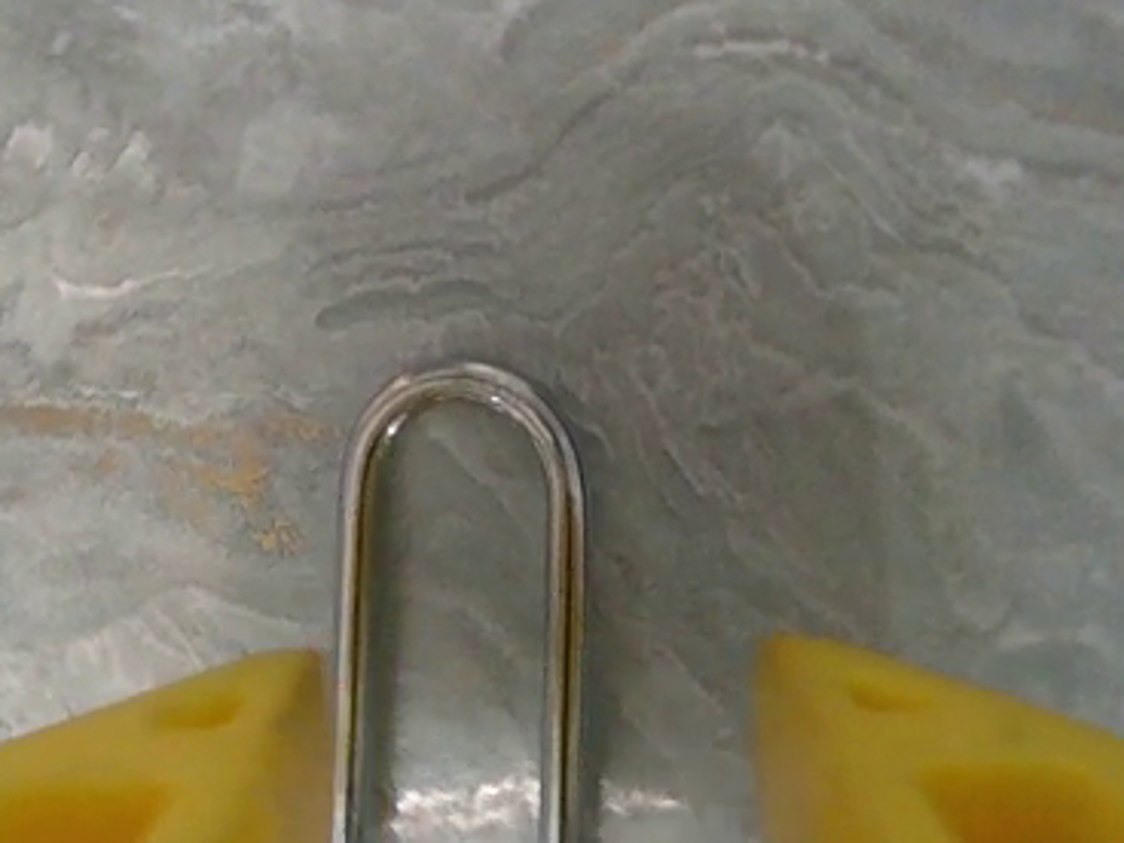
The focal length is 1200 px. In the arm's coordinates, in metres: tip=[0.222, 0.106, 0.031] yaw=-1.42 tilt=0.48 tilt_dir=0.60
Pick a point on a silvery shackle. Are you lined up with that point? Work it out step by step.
Silvery shackle: at (459, 389)
Where the gripper would land: (589, 622)
Error right in the image ~ -0.012 m
Error up in the image ~ 0.022 m
Image right, in the arm's axes = (cos(yaw), sin(yaw)) = (cos(-1.42), sin(-1.42)) = (0.150, -0.989)
Image up, in the arm's axes = (-sin(yaw), cos(yaw)) = (0.989, 0.150)
Move = error right * image right + error up * image up = -0.012 * (0.150, -0.989) + 0.022 * (0.989, 0.150) = (0.020, 0.015) m
Target = tip + move = (0.222, 0.106) + (0.020, 0.015) = (0.242, 0.121) m
Length of the move = sqrt(0.020**2 + 0.015**2) = 0.025 m
Lined up (within 0.02 m)? 0.025 >= 0.02, so no
